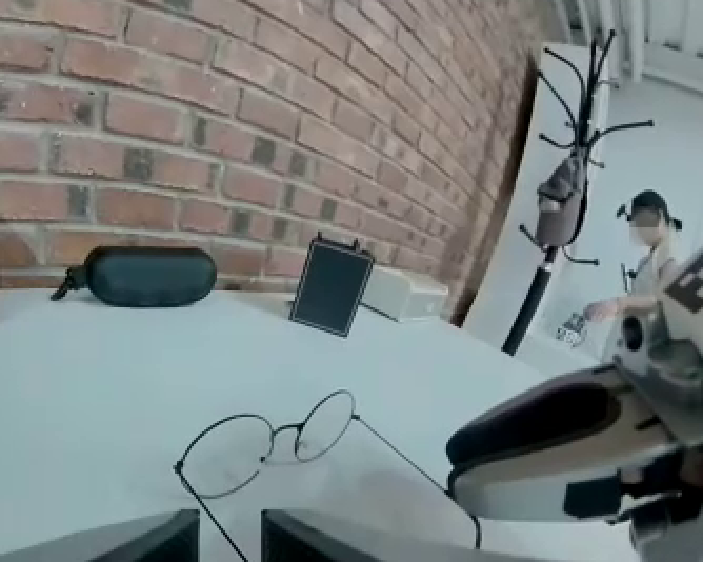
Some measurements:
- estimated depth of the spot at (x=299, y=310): 17.5 inches
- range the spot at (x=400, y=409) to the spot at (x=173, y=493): 9.6 inches
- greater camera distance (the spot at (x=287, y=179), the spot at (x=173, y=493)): the spot at (x=287, y=179)
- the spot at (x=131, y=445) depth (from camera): 5.4 inches
